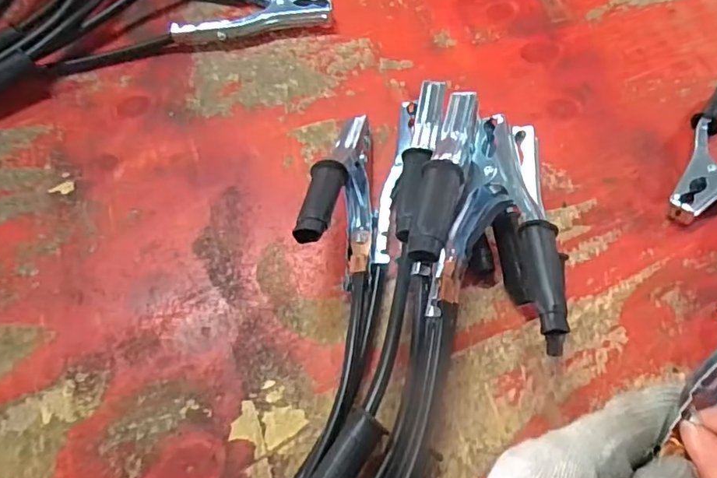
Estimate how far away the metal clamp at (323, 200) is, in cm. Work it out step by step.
Edges: (366, 116), (347, 286)
Physical size ≈ 11.7 cm
Size in pixels = √((366 - 347)² + (286 - 116)²) = 171 px
Focal length ≈ 530 px
Distance from the camera = focal length · physical size / size in pixels = 530 · 11.7 / 171 = 36.3 cm
